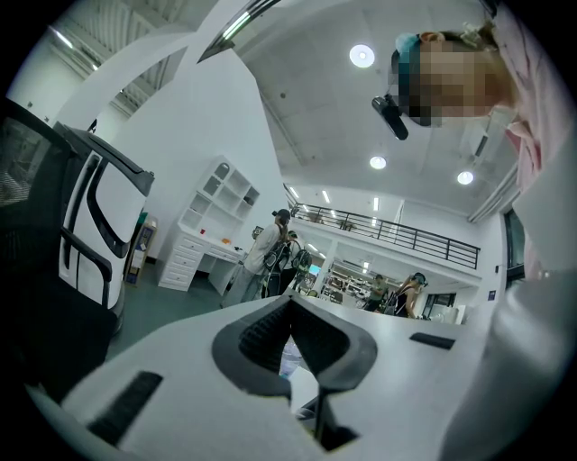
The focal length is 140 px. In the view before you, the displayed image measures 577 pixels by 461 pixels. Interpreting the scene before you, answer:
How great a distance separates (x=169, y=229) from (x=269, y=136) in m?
2.451

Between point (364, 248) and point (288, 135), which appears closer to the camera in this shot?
point (364, 248)

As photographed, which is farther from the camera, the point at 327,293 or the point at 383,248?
the point at 327,293

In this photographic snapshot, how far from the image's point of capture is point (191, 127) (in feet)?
4.472

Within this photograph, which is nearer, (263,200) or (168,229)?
(168,229)

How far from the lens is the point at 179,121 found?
3.979 ft

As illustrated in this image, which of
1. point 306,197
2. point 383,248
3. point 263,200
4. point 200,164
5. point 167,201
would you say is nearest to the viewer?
point 167,201

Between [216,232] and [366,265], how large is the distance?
18.190 feet

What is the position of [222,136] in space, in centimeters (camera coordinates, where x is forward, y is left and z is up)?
(173.9, 101.5, 144.1)

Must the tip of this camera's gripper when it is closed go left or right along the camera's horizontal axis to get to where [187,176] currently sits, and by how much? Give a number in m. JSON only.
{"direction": "left", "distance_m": 1.389}

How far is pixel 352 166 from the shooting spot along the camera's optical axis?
5415 mm

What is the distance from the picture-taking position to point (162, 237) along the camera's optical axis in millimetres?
1483

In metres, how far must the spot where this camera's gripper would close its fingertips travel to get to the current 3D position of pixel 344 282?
5.371

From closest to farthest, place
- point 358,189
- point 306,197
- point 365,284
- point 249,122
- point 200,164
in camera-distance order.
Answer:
point 200,164, point 249,122, point 365,284, point 358,189, point 306,197

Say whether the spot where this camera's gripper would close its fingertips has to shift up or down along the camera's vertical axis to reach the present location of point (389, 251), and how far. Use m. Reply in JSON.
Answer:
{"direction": "down", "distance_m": 0.652}

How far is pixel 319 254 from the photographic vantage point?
6081mm

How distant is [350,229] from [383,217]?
201.8cm

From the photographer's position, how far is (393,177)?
14.801 ft

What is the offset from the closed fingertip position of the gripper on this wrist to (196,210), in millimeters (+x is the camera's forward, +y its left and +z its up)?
(1578, 1297, 321)

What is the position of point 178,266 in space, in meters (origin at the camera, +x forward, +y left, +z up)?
(1.313, 1.277, -0.434)

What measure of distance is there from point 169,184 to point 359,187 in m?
5.996

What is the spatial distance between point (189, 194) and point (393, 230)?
5.933m

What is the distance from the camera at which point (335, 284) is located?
187.28 inches

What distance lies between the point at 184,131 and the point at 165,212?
44.81 inches

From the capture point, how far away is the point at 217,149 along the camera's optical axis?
176.0cm

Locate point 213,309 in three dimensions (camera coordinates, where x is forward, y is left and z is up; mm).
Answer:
(1437, 939, -1011)

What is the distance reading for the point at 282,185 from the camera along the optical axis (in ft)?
10.303
